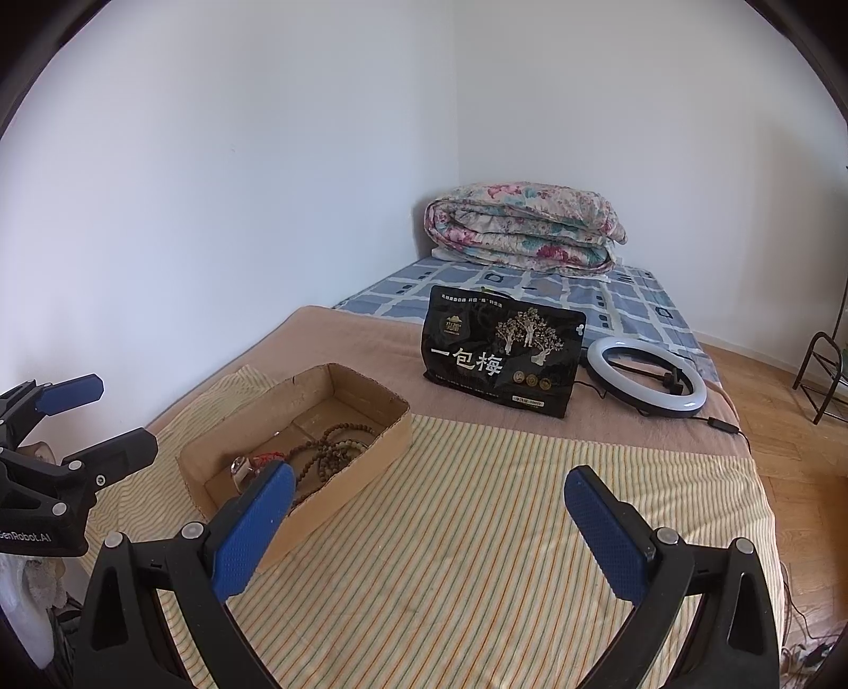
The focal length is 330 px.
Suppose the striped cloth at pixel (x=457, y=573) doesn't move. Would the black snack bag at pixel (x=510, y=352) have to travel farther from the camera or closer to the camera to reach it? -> closer
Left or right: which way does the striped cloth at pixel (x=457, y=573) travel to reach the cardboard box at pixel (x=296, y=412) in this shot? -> left
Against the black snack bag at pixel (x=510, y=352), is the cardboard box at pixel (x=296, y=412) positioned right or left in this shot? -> left
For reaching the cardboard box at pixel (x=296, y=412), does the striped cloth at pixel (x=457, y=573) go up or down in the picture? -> up
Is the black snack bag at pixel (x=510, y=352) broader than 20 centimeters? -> No.
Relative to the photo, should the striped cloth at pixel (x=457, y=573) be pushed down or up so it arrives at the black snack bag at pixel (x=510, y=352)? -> up
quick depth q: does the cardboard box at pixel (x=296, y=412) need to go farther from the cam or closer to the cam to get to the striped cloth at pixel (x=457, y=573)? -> closer
